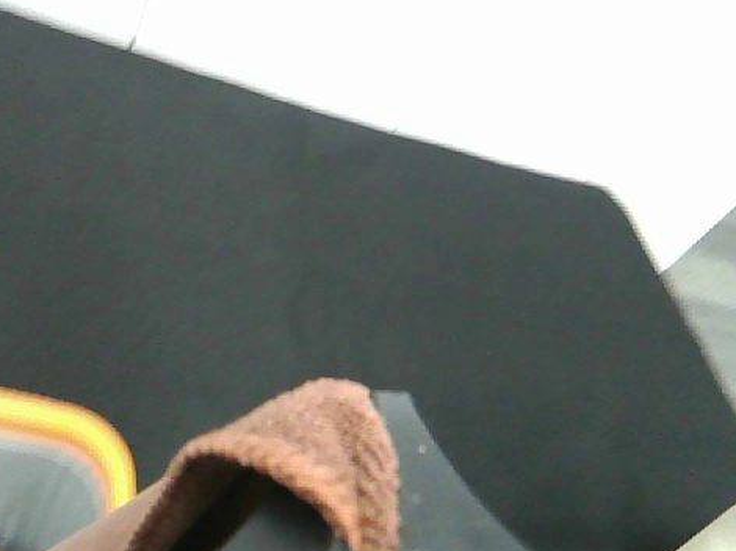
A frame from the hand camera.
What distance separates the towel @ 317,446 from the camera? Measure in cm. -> 9.7 centimetres or so.
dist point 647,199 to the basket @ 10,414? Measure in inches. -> Just about 50.8 inches.
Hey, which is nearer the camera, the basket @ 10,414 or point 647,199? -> I'd say the basket @ 10,414.
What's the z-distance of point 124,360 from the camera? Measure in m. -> I'd say 0.692 metres.
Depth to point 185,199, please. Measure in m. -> Roughly 0.859 metres.
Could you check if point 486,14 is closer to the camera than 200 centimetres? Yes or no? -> Yes.
